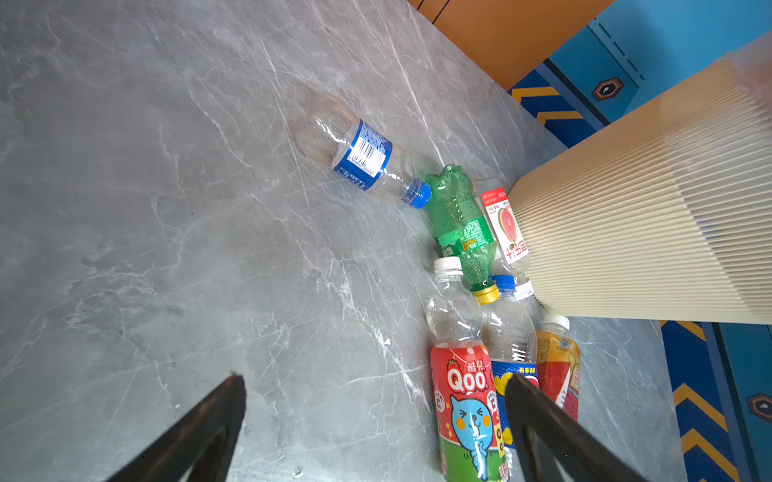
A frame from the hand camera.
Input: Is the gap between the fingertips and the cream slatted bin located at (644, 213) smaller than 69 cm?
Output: Yep.
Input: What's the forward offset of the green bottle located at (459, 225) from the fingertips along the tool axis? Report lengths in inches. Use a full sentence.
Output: The axial distance from the jaws to the green bottle located at (459, 225) is 8.8 in.
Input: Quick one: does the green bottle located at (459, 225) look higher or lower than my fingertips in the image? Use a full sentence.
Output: In the image, the green bottle located at (459, 225) appears higher than the fingertips.
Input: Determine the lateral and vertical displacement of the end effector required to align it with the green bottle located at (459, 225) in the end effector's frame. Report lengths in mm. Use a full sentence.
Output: In the end effector's frame, pointing the fingers straight at the green bottle located at (459, 225) calls for a shift of 99 mm to the right and 42 mm down.
